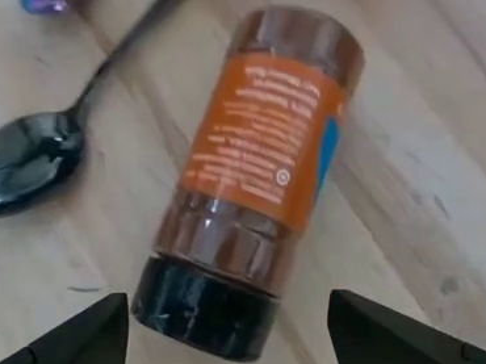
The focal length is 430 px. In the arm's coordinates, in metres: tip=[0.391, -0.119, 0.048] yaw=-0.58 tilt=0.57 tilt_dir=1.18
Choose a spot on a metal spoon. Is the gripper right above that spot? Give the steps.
Metal spoon: pixel (26, 159)
Where the gripper would land: (226, 305)
Error right in the image ≈ -0.072 m
Error up in the image ≈ 0.053 m
Image right, in the arm's axes = (cos(yaw), sin(yaw)) = (cos(-0.58), sin(-0.58)) = (0.836, -0.548)
Image up, in the arm's axes = (-sin(yaw), cos(yaw)) = (0.548, 0.836)
Move = error right * image right + error up * image up = -0.072 * (0.836, -0.548) + 0.053 * (0.548, 0.836) = (-0.031, 0.084) m
New position = tip + move = (0.391, -0.119) + (-0.031, 0.084) = (0.360, -0.035) m
Length of the move = sqrt((-0.031)^2 + 0.084^2) = 0.090 m
Lined up (within 0.02 m)? 0.090 >= 0.02, so no
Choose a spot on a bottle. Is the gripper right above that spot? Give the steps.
Bottle: pixel (237, 218)
Where the gripper would land: (226, 305)
Error right in the image ≈ 0.004 m
Error up in the image ≈ 0.024 m
Image right, in the arm's axes = (cos(yaw), sin(yaw)) = (cos(-0.58), sin(-0.58)) = (0.836, -0.548)
Image up, in the arm's axes = (-sin(yaw), cos(yaw)) = (0.548, 0.836)
Move = error right * image right + error up * image up = 0.004 * (0.836, -0.548) + 0.024 * (0.548, 0.836) = (0.016, 0.018) m
New position = tip + move = (0.391, -0.119) + (0.016, 0.018) = (0.407, -0.101) m
Length of the move = sqrt(0.016^2 + 0.018^2) = 0.024 m
Lined up (within 0.02 m)? 0.024 >= 0.02, so no
